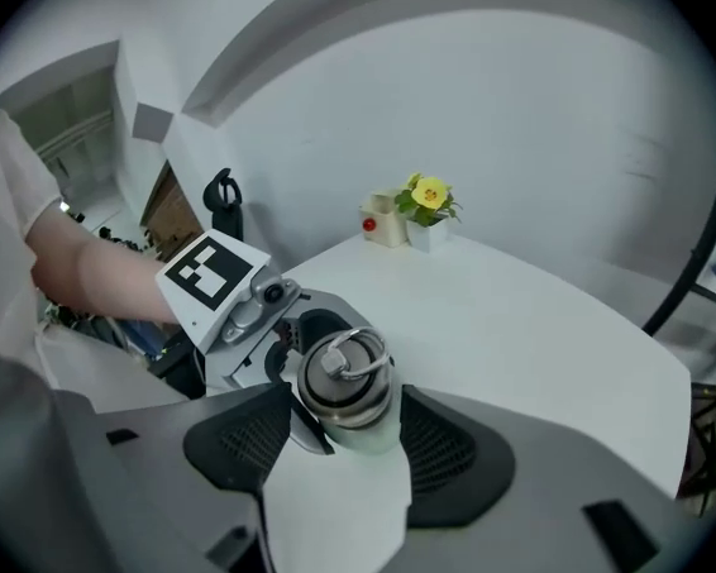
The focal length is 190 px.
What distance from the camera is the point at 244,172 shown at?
830mm

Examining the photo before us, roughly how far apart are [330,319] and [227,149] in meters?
1.16

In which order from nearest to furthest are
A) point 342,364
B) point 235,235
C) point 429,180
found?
point 342,364 → point 429,180 → point 235,235

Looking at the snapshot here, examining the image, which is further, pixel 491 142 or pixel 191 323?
pixel 491 142

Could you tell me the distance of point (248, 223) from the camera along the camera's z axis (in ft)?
3.40

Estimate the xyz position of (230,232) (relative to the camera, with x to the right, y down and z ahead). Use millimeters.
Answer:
(-463, -204, 608)

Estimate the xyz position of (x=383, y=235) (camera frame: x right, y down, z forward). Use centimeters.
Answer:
(6.2, -12.0, 44.4)

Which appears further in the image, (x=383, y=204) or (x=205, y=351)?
(x=383, y=204)

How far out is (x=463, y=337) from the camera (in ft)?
0.80

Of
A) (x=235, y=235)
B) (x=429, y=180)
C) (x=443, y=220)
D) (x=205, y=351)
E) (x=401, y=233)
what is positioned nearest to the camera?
(x=205, y=351)

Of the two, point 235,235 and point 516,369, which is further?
point 235,235

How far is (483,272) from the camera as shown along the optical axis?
0.32 metres

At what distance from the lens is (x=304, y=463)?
160 millimetres

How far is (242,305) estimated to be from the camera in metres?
0.14

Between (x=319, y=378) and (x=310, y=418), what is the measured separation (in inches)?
1.70

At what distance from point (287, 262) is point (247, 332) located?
1139 mm

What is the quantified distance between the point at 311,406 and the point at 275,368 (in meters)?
0.07

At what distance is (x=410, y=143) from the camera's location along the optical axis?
1.618 feet

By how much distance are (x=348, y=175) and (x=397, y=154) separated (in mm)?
197

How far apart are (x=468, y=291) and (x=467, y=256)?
105 millimetres

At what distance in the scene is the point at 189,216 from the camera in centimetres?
153.4

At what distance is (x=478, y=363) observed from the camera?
210mm

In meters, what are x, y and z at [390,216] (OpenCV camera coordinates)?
(0.070, -0.151, 0.400)
